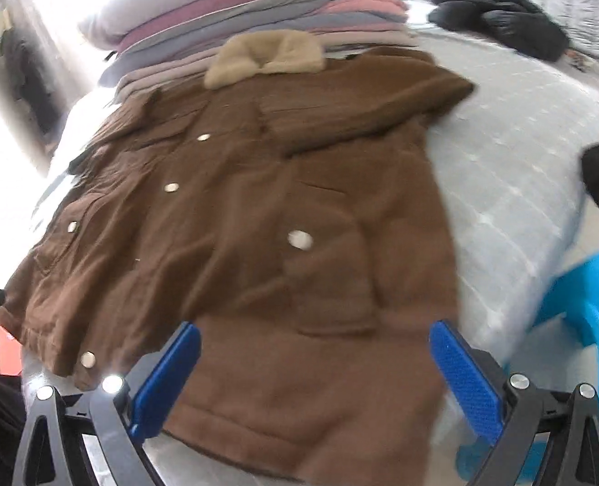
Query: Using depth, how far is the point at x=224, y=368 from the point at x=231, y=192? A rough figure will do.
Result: 181 millimetres
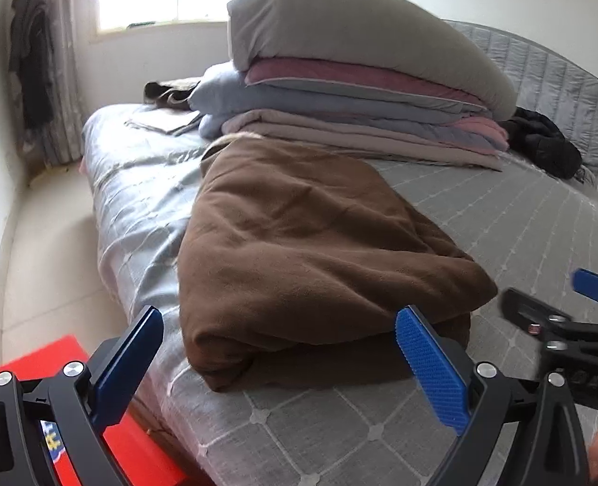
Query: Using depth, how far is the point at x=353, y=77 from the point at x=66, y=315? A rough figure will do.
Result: 1144 millimetres
